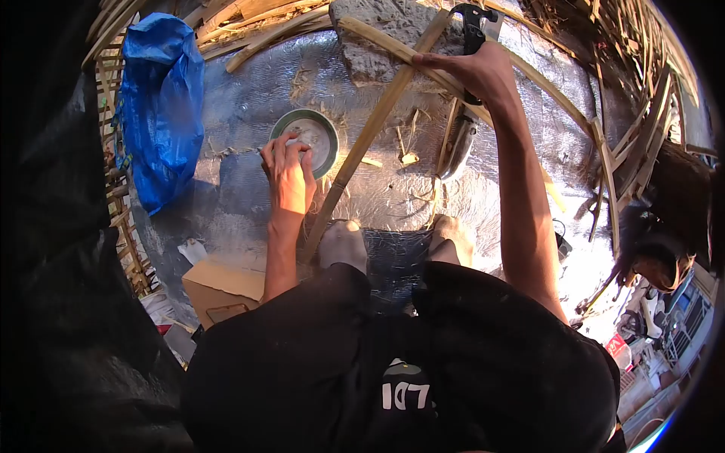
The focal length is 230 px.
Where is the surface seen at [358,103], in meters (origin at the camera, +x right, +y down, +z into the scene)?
(-0.022, -0.208, 0.365)

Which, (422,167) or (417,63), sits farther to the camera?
(422,167)

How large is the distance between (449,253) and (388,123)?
0.253 metres

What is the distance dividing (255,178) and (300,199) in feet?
0.517

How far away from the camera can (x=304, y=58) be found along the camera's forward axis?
33.7 centimetres

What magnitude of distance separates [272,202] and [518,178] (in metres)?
0.348

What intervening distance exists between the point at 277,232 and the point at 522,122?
0.369 meters

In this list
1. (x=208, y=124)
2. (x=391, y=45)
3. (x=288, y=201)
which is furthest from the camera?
(x=208, y=124)

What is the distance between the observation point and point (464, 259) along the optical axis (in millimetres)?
430

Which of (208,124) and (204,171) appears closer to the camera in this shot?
(208,124)

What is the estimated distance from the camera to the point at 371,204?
428 mm

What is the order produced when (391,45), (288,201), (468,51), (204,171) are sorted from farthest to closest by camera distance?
(204,171) > (288,201) > (391,45) > (468,51)

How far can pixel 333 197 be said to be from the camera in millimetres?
353

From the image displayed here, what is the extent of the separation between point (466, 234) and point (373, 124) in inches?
10.58

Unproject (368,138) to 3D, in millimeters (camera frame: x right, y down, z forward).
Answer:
(-4, -118, 312)

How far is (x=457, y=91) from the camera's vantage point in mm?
270

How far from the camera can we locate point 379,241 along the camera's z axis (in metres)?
0.454

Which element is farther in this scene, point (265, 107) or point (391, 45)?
point (265, 107)

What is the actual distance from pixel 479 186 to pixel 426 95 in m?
0.194

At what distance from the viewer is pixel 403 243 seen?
1.472ft

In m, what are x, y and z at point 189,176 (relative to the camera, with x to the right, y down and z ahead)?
(-0.386, -0.099, 0.373)

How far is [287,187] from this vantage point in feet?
1.113

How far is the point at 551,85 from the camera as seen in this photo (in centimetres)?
28.5
